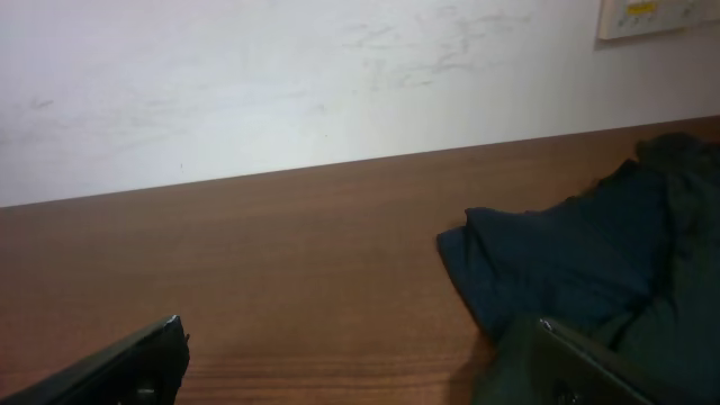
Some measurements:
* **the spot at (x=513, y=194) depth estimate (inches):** 18.3
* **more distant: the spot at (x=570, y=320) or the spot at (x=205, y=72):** spot at (x=205, y=72)
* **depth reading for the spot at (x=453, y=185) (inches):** 20.0
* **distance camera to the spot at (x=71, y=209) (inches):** 24.9
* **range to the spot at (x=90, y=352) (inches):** 13.2
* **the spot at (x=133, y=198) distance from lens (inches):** 25.1
